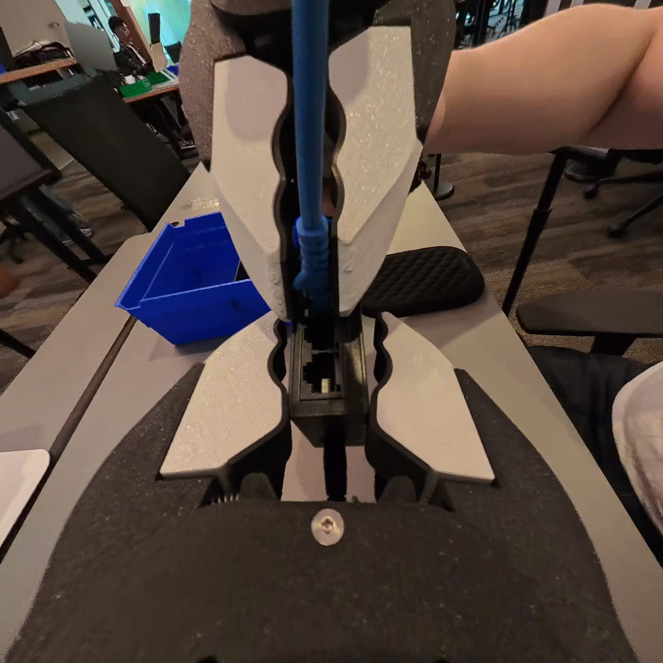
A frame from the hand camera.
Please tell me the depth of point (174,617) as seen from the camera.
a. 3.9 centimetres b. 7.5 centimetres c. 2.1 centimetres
a
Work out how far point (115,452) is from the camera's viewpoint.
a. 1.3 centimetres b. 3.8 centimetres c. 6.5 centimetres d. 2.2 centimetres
c
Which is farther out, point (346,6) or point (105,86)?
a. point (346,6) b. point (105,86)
b
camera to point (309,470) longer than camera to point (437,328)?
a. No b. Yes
a
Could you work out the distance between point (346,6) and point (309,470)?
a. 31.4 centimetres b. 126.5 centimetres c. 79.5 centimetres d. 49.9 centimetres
a
